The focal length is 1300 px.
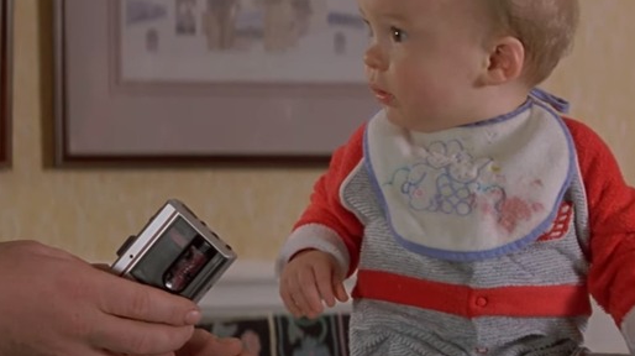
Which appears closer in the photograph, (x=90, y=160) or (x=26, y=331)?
(x=26, y=331)

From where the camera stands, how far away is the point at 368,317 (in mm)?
1164

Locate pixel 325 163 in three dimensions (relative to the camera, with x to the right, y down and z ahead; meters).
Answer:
(0.01, -0.02, 2.11)

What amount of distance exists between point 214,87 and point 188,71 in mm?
48

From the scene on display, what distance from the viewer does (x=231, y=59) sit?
206 centimetres

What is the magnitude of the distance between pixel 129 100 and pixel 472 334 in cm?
105

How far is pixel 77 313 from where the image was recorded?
105 cm

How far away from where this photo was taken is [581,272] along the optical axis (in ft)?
3.76

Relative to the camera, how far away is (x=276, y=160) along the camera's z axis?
209 centimetres

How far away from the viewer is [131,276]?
1077 mm

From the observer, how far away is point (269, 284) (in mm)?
2104

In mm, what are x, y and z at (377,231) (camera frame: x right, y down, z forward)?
(54, 49, 1175)

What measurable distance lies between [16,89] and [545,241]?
1.12m

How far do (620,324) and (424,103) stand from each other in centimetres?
26

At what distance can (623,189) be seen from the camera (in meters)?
1.14

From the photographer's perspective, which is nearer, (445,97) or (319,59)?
(445,97)

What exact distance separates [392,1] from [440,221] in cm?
20

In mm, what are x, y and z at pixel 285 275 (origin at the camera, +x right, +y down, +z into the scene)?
(-29, 89, 1196)

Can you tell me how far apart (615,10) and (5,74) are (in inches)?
39.8

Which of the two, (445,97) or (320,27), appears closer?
(445,97)

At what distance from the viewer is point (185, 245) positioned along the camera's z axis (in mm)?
1057
